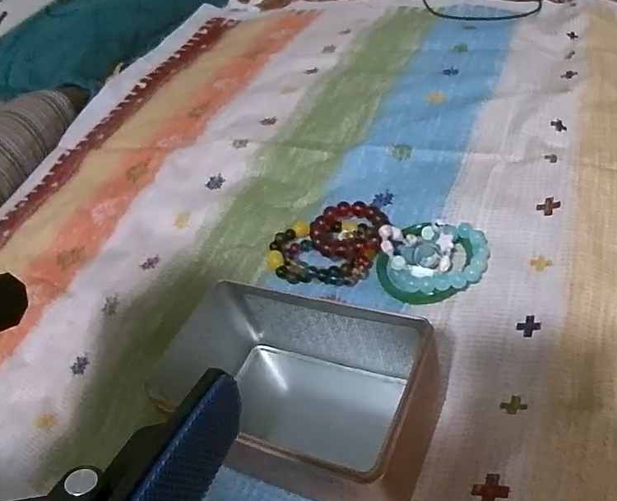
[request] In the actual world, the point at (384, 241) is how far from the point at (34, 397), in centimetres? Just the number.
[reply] 32.4
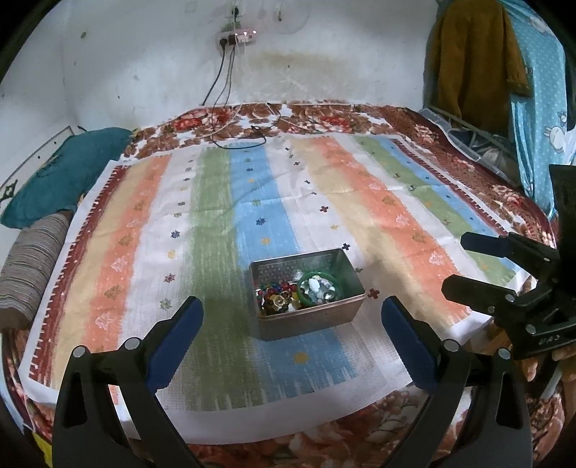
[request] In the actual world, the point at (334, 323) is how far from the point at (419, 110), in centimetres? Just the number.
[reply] 148.7
